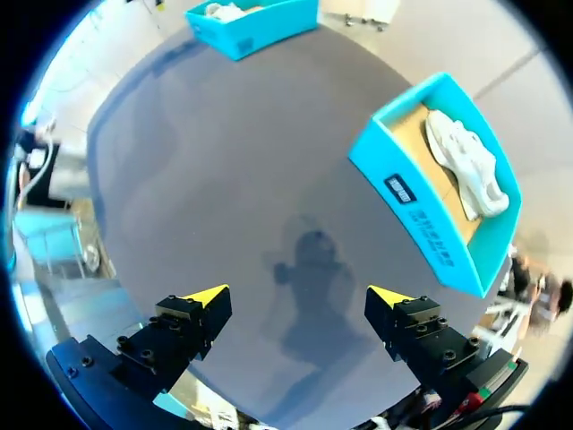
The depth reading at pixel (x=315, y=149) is 34.5 cm.
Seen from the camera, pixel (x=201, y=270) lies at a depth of 33.3 cm.
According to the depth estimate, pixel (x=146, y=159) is 34.4 cm from the camera.
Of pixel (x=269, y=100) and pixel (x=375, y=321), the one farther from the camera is pixel (x=269, y=100).
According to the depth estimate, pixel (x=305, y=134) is 34.6 cm from the camera.
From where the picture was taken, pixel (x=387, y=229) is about 33.8 cm away.
